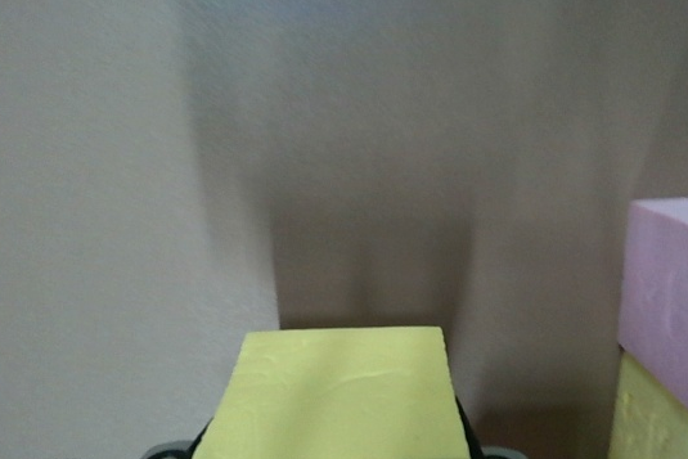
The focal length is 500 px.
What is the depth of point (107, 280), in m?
0.184
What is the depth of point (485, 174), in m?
0.181
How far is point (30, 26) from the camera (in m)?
0.159
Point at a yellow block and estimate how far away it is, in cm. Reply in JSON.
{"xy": [333, 448], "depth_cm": 11.4}
